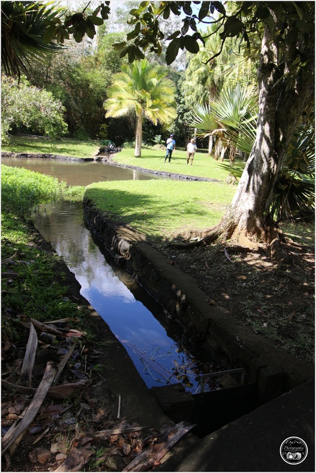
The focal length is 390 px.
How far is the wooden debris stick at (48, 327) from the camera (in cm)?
355.9
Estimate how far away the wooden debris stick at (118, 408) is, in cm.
271.3
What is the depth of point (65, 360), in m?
3.113
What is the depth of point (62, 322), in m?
3.793
